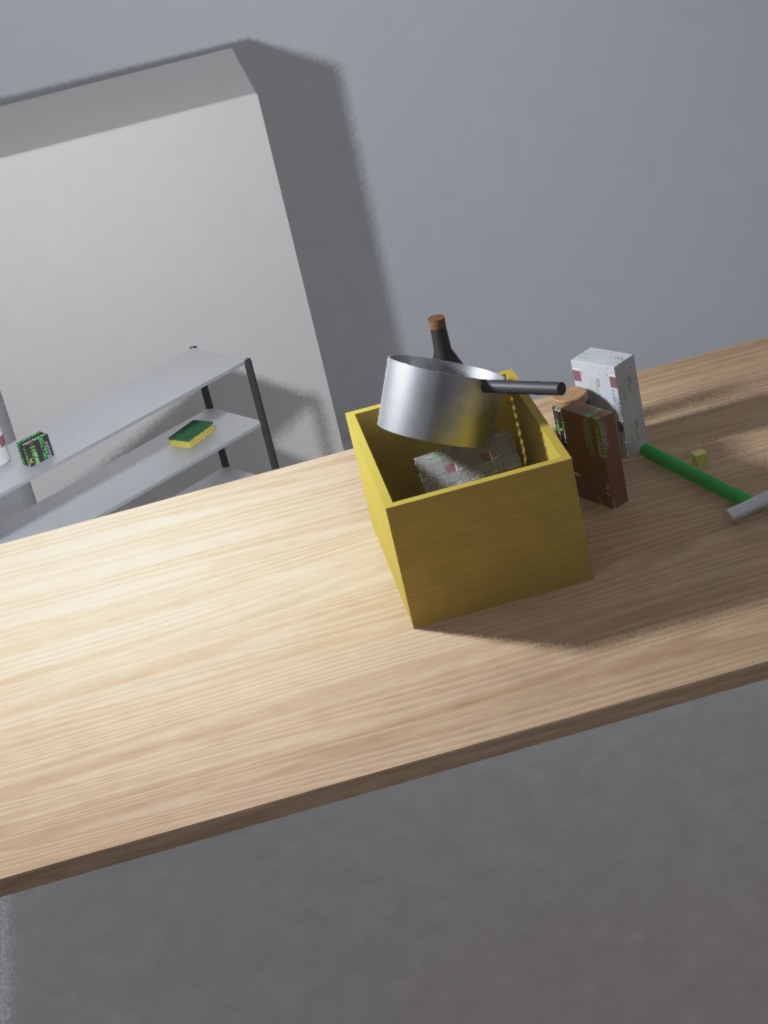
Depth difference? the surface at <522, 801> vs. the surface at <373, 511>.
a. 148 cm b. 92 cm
b.
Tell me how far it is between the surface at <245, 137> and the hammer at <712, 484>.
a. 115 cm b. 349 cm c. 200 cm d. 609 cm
c.
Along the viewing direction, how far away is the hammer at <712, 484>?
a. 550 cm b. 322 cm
b.
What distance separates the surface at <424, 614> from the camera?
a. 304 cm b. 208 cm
a.
